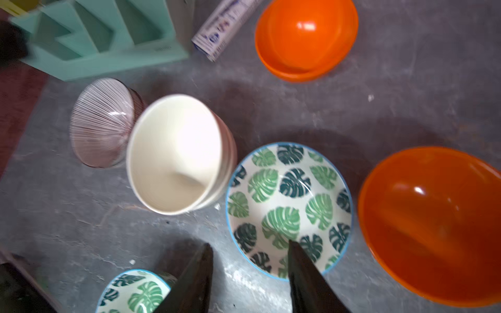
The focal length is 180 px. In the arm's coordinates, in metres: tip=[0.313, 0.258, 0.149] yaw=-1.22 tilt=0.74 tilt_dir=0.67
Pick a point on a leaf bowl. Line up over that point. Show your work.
Leaf bowl: at (289, 197)
Going straight down, the gripper lands at: (276, 223)
Offset right in the image ~ 0.017 m
Offset up in the image ~ 0.029 m
Image right, in the arm's axes = (cos(yaw), sin(yaw)) = (cos(-1.22), sin(-1.22)) = (0.344, -0.939)
Image up, in the arm's axes = (-sin(yaw), cos(yaw)) = (0.939, 0.344)
Move = offset right * image right + offset up * image up = 0.017 * (0.344, -0.939) + 0.029 * (0.939, 0.344) = (0.033, -0.006) m
Target = tip + move = (0.313, 0.258) + (0.033, -0.006) = (0.346, 0.252) m
Length of the move = sqrt(0.033**2 + (-0.006)**2) = 0.034 m
Lined up to begin with (within 0.02 m)? 0.034 >= 0.02, so no
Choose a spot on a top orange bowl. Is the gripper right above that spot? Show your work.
Top orange bowl: at (430, 199)
Going straight down, the gripper lands at: (276, 223)
Offset right in the image ~ 0.155 m
Offset up in the image ~ 0.027 m
Image right, in the arm's axes = (cos(yaw), sin(yaw)) = (cos(-1.22), sin(-1.22)) = (0.344, -0.939)
Image up, in the arm's axes = (-sin(yaw), cos(yaw)) = (0.939, 0.344)
Move = offset right * image right + offset up * image up = 0.155 * (0.344, -0.939) + 0.027 * (0.939, 0.344) = (0.079, -0.136) m
Target = tip + move = (0.313, 0.258) + (0.079, -0.136) = (0.392, 0.122) m
Length of the move = sqrt(0.079**2 + (-0.136)**2) = 0.157 m
Lined up (within 0.02 m)? 0.157 >= 0.02, so no
